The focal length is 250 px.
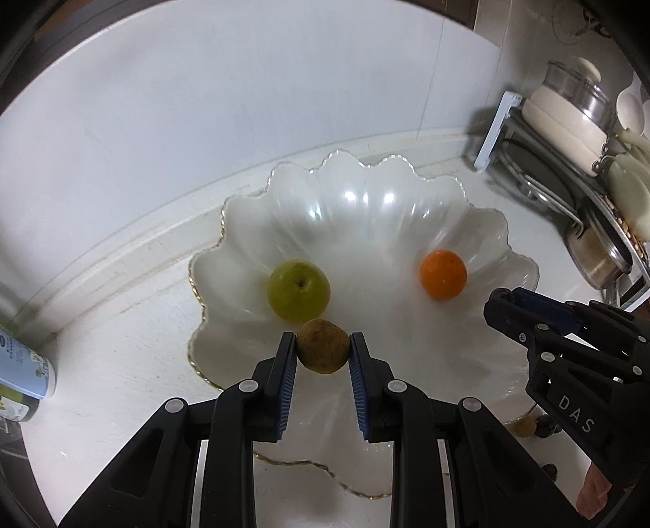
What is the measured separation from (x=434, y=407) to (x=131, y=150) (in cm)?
25.3

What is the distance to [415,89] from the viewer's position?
236mm

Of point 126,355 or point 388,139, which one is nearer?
point 126,355

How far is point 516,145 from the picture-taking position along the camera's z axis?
0.356 meters

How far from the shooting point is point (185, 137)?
0.540 feet

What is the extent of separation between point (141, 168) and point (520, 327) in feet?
0.970

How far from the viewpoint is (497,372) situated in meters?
0.156

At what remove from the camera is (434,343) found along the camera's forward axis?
0.197 m

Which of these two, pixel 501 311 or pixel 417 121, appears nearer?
pixel 501 311

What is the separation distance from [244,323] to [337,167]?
0.560 feet

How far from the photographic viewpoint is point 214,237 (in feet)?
0.826

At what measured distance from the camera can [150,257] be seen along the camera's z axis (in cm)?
22.0

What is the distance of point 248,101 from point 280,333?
0.199m

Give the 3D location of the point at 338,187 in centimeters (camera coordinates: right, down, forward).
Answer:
(1.6, -8.8, 23.9)

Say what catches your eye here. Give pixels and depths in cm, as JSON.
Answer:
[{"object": "brown fruit", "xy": [323, 345], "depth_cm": 10.8}, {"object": "scalloped white bowl", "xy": [479, 228], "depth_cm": 21.3}]

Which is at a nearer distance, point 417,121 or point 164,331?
point 164,331

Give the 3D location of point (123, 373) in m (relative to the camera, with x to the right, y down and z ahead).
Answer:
(-0.194, 0.095, 0.172)

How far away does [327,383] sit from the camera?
17.6 centimetres
